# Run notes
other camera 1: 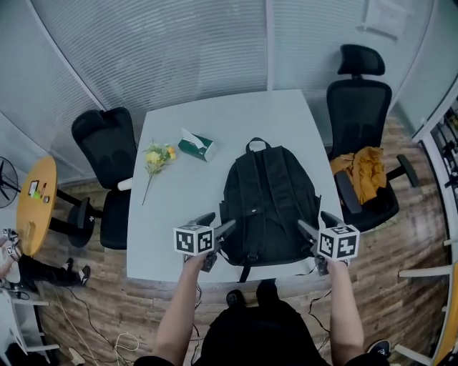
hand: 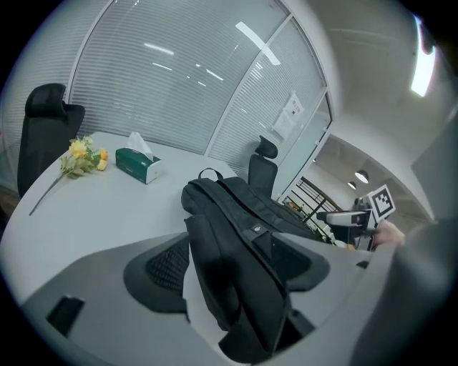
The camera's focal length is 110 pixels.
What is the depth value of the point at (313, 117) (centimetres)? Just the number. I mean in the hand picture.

124.7

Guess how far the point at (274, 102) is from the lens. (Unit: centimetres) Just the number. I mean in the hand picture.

81.3

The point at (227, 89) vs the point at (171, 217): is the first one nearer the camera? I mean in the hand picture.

nope

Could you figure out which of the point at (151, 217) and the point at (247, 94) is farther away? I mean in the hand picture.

point at (247, 94)

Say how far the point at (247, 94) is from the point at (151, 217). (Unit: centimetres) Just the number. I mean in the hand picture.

94.7

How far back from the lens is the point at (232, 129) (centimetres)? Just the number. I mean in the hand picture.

82.7

